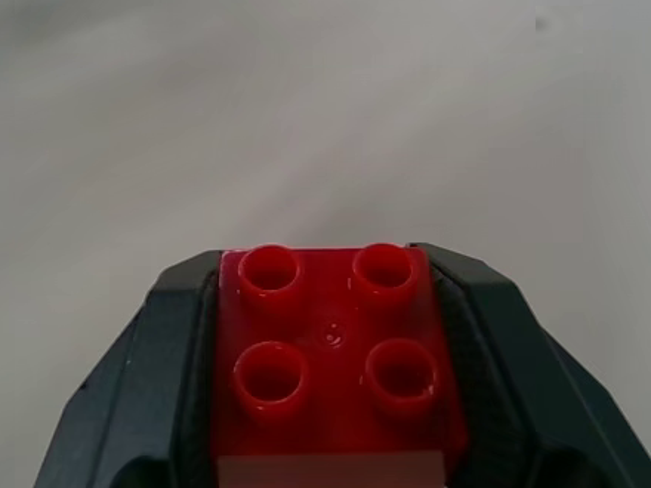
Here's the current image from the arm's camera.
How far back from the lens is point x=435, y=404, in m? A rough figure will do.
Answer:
Close to 0.07 m.
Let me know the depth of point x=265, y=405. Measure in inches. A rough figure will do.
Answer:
Somewhere near 3 in.
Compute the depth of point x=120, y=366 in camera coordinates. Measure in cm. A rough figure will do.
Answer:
About 6 cm.
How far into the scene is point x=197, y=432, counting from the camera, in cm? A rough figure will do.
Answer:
The camera is 6 cm from point x=197, y=432.
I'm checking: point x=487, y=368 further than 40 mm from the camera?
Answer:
Yes.
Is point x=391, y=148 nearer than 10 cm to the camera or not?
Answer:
No.
